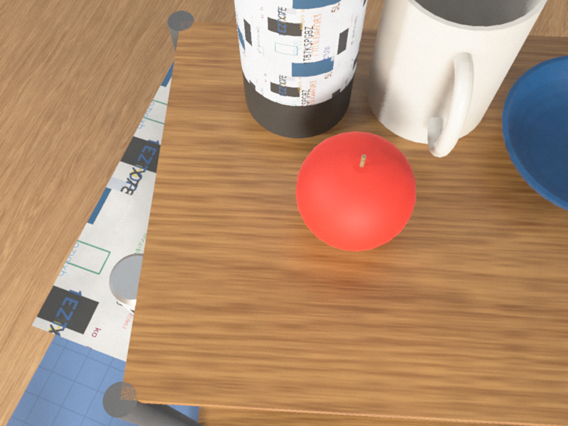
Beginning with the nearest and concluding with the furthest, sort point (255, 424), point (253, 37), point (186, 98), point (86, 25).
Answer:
point (253, 37) < point (186, 98) < point (255, 424) < point (86, 25)

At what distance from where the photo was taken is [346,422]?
0.637 meters

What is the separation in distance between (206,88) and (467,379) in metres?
0.262

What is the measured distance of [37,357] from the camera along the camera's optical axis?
1.435 m

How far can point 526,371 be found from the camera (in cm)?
34.8

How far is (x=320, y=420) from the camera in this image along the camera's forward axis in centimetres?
63.8

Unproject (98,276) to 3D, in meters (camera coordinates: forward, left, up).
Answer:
(0.718, 0.225, -0.077)

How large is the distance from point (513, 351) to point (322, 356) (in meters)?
0.114

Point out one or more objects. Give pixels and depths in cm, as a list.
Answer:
- mug (432, 60): 33.3 cm

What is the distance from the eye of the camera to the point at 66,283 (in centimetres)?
71.4

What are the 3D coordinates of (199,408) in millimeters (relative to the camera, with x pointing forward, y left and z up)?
(657, 94, -217)

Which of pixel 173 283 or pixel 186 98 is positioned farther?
pixel 186 98

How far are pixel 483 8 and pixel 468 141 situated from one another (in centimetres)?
8.8

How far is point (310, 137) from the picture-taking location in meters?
0.412

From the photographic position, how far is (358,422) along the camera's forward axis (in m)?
0.637

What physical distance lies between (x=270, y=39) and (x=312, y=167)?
7.4 cm

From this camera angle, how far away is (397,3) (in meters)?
0.324

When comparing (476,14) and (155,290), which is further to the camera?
(476,14)
